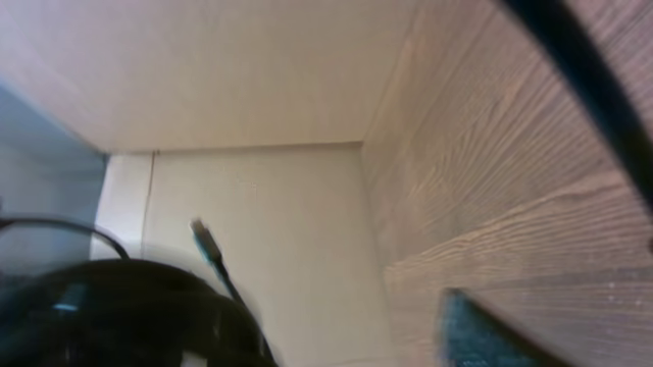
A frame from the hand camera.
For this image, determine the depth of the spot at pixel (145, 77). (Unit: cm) 65.9 cm.
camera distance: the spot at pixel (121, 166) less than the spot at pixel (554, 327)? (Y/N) N.
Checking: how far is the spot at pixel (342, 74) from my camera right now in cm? 69.9 cm.
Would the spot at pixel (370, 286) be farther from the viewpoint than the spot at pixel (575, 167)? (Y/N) Y.
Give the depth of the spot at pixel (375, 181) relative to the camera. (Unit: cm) The depth is 91.6 cm.
